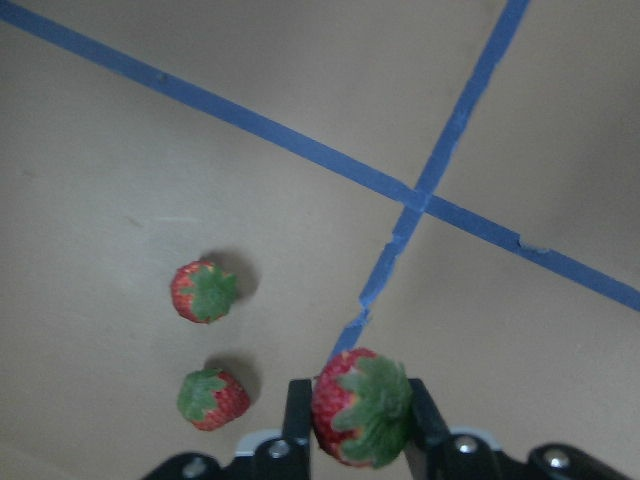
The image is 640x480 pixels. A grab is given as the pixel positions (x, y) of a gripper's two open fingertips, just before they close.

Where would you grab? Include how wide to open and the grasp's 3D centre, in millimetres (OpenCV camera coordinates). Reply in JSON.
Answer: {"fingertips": [[170, 364], [268, 411]], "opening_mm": 59, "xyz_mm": [-56, 80, 254]}

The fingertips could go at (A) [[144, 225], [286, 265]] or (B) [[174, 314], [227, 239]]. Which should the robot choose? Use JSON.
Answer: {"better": "B", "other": "slips"}

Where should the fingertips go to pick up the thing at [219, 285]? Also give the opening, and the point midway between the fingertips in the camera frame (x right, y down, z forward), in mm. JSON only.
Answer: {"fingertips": [[168, 249], [249, 317]], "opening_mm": 54, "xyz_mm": [-58, 22, 239]}

